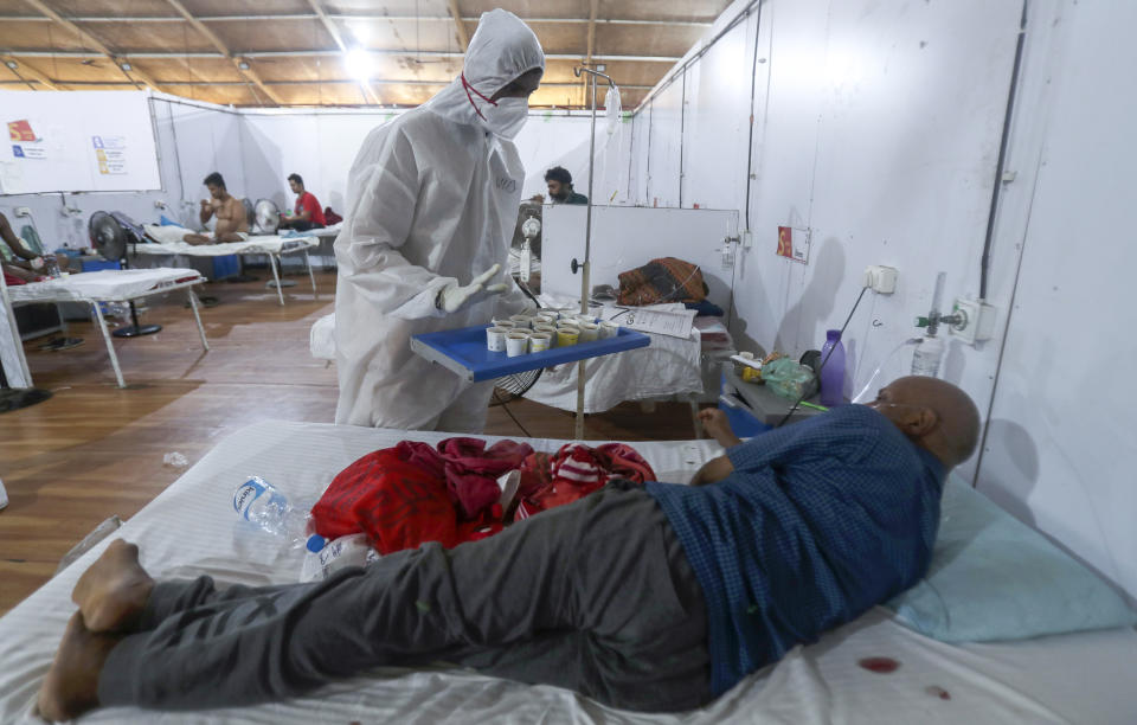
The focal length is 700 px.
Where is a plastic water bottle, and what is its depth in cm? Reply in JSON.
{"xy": [833, 369], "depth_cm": 200.3}
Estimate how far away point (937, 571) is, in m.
1.255
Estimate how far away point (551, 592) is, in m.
1.077
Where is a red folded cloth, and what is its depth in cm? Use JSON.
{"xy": [461, 488], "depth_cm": 141.2}
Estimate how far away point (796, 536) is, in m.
1.121
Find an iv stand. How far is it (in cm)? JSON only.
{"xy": [586, 239], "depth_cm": 190.5}
